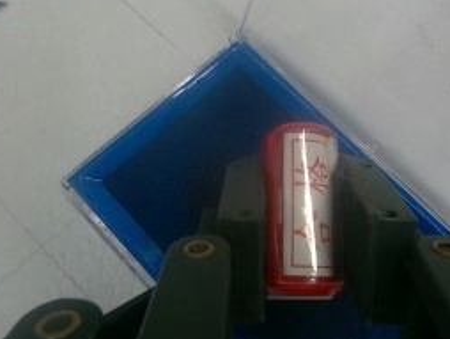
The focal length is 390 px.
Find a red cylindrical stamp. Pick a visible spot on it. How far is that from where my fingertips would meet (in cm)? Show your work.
Where the fingertips would meet: pixel (295, 188), depth ≈ 11.2 cm
Red cylindrical stamp: pixel (300, 146), depth ≈ 9.6 cm
Forward = object depth - fingertip depth = 9.6 - 11.2 = -1.6 cm
Right of the fingertips ≈ 0.0 cm
Down from the fingertips ≈ -1.1 cm
Distance = sqrt(forward^2 + right^2 + down^2) = sqrt((-1.6)^2 + 0.0^2 + (-1.1)^2) = 1.9 cm
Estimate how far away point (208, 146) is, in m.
0.139
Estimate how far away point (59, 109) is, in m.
0.156
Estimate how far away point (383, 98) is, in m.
0.166
